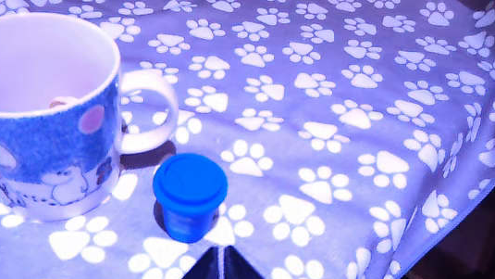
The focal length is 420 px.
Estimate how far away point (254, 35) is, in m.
0.377
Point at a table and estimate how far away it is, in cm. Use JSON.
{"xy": [349, 53], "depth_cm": 37.0}
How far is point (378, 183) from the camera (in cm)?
26.5
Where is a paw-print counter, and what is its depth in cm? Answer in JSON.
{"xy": [349, 79], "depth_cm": 34.1}
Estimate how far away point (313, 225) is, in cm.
23.8
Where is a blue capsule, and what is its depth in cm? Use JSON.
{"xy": [189, 194], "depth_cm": 19.5}
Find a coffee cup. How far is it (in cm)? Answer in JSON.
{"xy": [26, 117], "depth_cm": 16.6}
